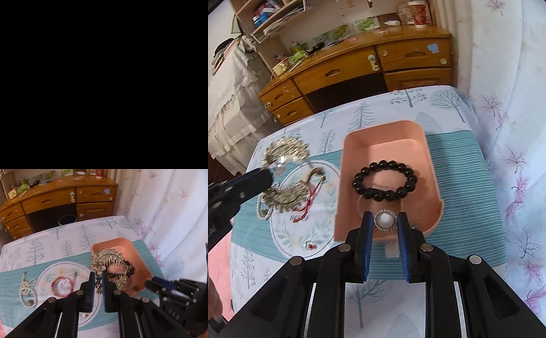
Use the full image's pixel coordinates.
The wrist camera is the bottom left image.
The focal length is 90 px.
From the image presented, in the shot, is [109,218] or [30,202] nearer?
[109,218]

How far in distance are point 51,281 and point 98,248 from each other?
184 mm

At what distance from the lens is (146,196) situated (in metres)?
0.423

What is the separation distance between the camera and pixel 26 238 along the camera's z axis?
0.305 metres

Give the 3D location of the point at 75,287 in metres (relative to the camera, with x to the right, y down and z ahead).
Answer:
(-0.080, 0.097, 0.240)

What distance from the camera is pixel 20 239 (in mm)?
296

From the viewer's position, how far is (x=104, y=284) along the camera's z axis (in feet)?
0.314

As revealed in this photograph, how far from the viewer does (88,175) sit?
0.767 metres

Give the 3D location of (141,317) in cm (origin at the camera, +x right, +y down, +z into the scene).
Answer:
(3.0, 5.0, 5.4)

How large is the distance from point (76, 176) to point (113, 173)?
423 mm

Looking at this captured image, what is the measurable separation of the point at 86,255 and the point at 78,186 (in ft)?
1.924

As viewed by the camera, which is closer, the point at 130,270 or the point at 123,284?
the point at 123,284

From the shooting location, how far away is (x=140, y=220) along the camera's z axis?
604 millimetres

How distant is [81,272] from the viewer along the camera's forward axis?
26.6 cm

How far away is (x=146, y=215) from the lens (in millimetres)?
524

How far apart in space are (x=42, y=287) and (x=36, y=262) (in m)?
0.096

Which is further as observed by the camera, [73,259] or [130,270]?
[73,259]
